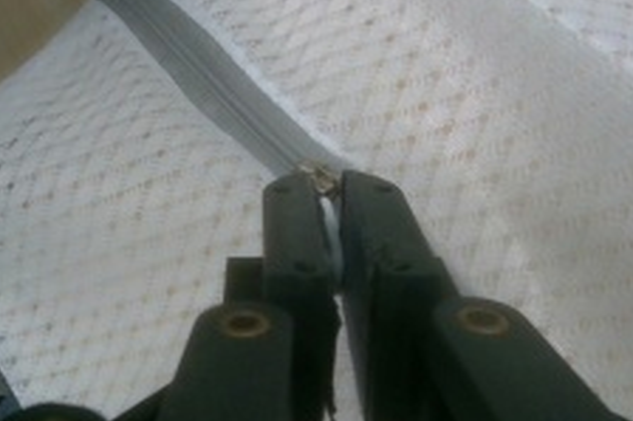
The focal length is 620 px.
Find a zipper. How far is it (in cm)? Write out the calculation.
Location: (196, 66)
Edge pixels: (198, 108), (238, 65)
Span in the image = √((238 - 198)² + (108 - 65)²) = 59 px
Actual span ≈ 1.6 cm
Depth = focal length · actual span / span in the image = 620 · 1.6 / 59 = 16.8 cm
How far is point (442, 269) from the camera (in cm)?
7.5
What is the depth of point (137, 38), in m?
0.176
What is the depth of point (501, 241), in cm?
13.2
